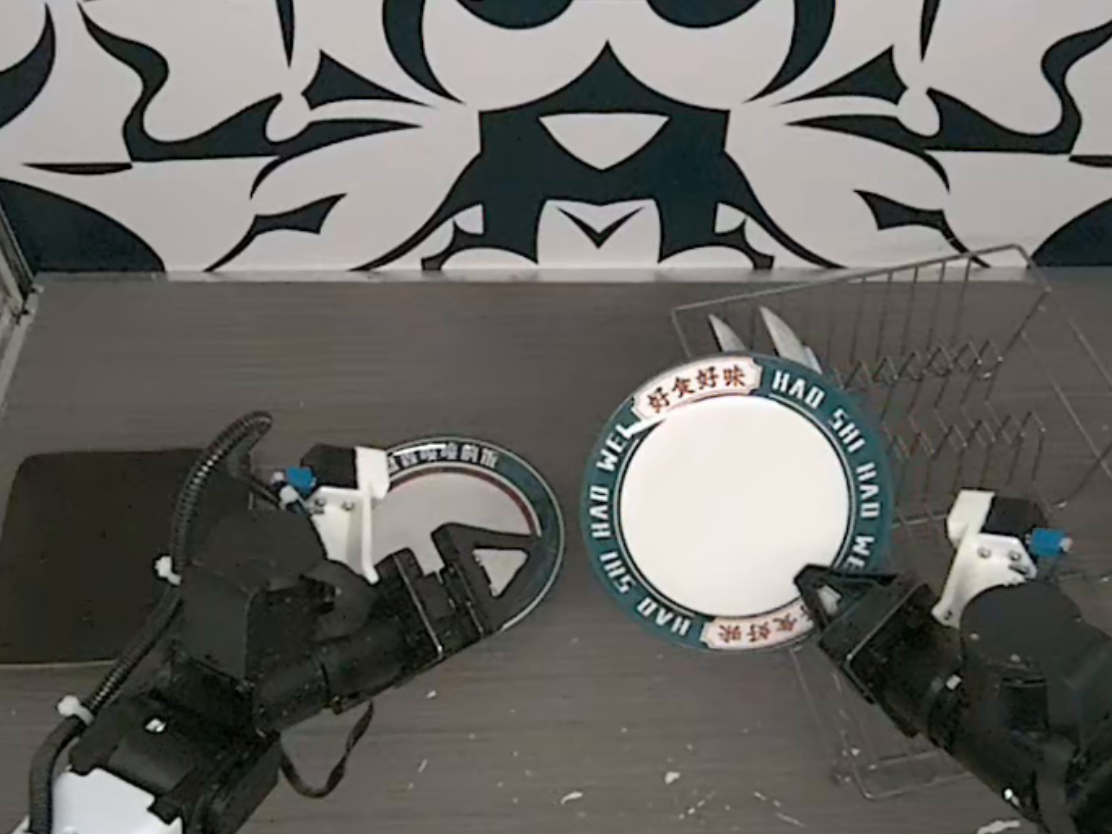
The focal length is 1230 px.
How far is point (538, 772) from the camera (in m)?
0.914
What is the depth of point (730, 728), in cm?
93.7
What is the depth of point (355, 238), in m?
1.258
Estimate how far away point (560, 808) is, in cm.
90.0
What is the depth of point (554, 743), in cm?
93.7
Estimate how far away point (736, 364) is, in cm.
82.7
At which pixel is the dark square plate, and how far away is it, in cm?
(43, 500), 104.9 cm
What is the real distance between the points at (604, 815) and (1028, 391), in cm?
53.5
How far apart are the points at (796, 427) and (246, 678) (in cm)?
39.5
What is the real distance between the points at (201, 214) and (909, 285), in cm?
68.9
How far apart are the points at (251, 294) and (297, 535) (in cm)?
68.6
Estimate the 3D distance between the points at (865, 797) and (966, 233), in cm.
67.8
